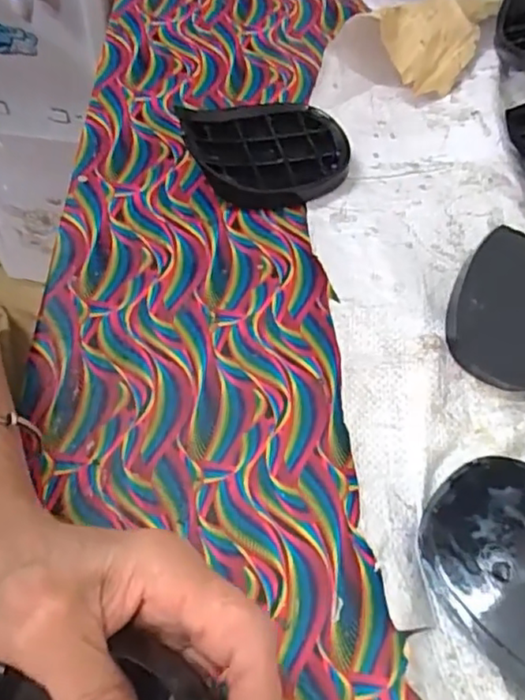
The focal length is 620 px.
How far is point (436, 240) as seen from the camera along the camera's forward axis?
16.85 inches

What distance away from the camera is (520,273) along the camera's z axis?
387 millimetres

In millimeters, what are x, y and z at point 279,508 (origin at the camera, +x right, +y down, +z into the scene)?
(10, 86, 345)

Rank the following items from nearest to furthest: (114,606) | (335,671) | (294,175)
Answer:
(114,606) → (335,671) → (294,175)

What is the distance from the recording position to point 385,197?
0.445 m

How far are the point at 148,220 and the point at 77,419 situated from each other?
0.503 ft

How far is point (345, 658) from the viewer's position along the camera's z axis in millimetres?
314

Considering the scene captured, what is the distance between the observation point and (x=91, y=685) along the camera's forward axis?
20.4 centimetres

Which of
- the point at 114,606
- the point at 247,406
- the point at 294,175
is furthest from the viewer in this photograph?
the point at 294,175

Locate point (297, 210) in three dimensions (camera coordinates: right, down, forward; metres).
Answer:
(0.026, -0.103, 0.448)

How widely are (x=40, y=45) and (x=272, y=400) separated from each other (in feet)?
2.137

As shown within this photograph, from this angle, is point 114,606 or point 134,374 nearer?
point 114,606

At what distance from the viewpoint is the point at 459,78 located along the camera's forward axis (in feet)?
1.680

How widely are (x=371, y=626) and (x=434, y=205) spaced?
28.0cm

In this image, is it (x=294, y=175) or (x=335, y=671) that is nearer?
(x=335, y=671)

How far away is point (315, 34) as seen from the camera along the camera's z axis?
0.548 metres

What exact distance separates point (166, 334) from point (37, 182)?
67.5cm

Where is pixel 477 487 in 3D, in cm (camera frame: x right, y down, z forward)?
(11.4, 7.2, 33.1)

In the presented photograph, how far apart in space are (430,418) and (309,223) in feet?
0.543

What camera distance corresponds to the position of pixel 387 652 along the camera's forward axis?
316mm

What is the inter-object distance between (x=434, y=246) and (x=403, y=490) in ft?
0.566

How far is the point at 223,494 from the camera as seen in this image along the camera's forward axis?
1.141 feet
